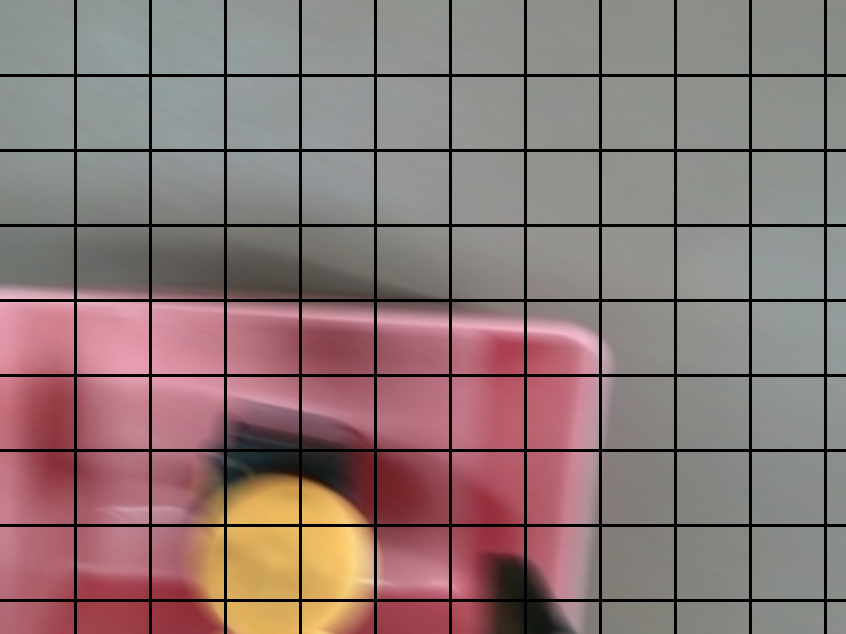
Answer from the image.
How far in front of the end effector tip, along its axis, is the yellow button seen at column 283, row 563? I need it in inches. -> 0.6 inches
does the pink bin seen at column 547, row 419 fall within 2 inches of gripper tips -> No
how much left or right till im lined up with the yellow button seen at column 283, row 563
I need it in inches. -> 0.3 inches to the right
